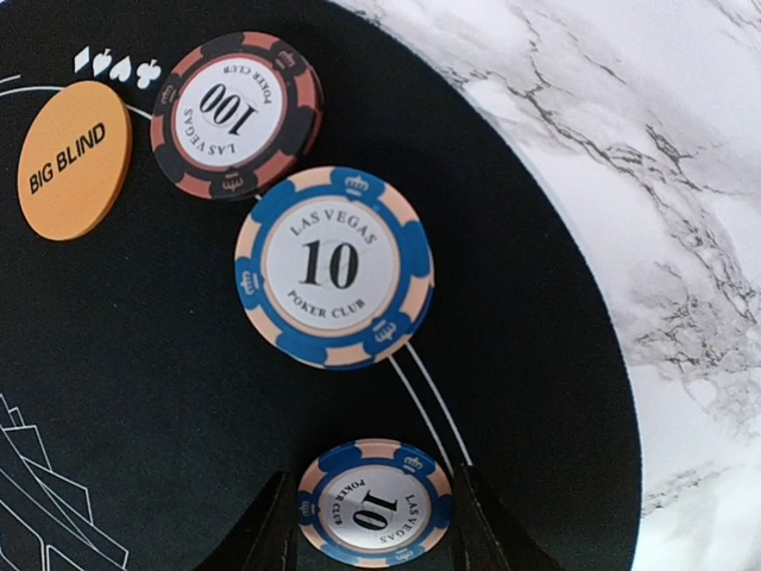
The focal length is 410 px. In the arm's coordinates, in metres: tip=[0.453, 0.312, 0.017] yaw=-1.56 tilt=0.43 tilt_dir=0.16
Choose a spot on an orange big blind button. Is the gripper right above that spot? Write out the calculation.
Orange big blind button: at (77, 143)
Going straight down, the gripper lands at: (375, 490)
Error right in the picture ~ -0.085 m
Error up in the picture ~ 0.092 m
Picture right, in the arm's axes = (cos(yaw), sin(yaw)) = (cos(-1.56), sin(-1.56)) = (0.011, -1.000)
Picture up, in the arm's axes = (-sin(yaw), cos(yaw)) = (1.000, 0.011)
Move = error right * picture right + error up * picture up = -0.085 * (0.011, -1.000) + 0.092 * (1.000, 0.011) = (0.091, 0.086) m
Target = tip + move = (0.453, 0.312) + (0.091, 0.086) = (0.544, 0.398) m
Distance to move = sqrt(0.091**2 + 0.086**2) = 0.125 m
Lined up (within 0.02 m)? 0.125 >= 0.02, so no
